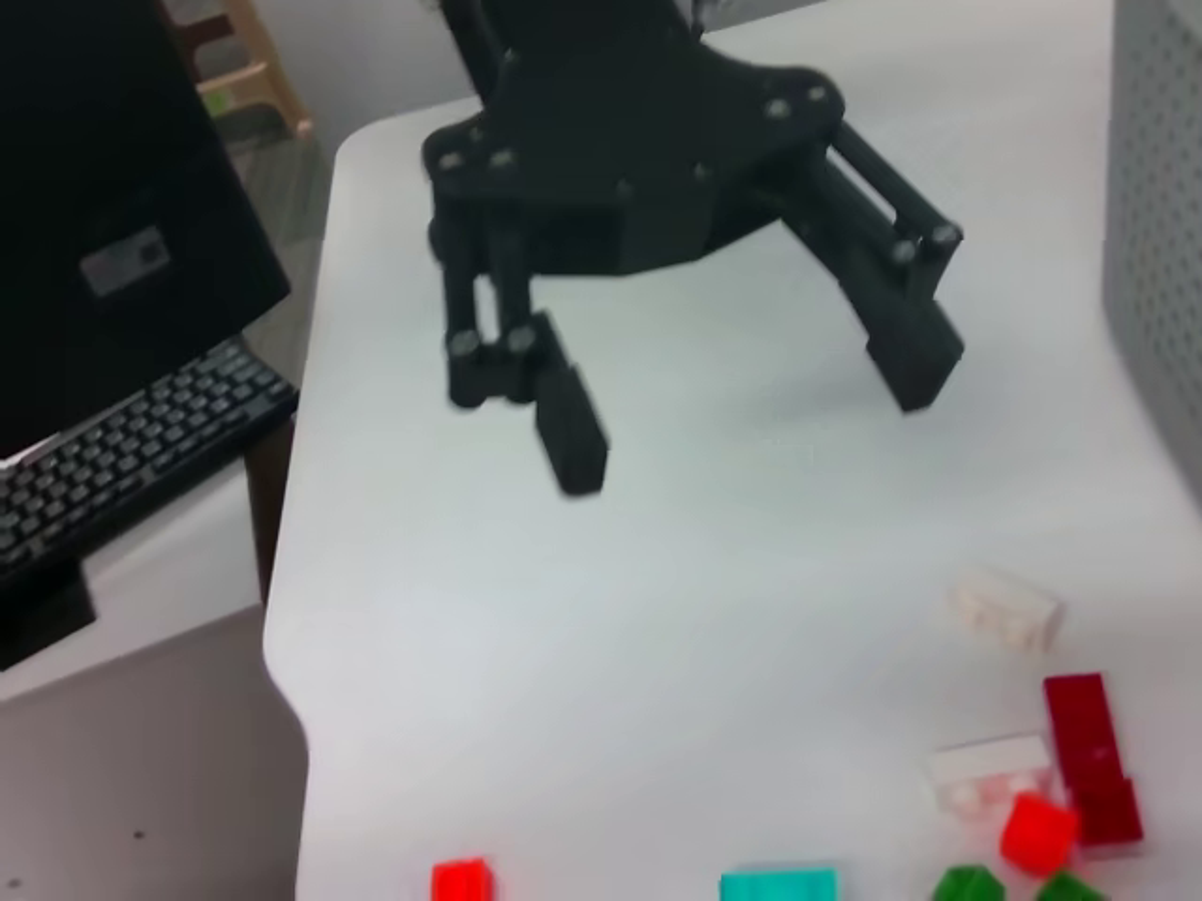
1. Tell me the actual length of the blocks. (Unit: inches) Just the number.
1.8
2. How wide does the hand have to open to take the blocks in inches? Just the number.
0.6
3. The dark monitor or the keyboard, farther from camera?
keyboard
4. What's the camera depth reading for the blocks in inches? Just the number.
12.2
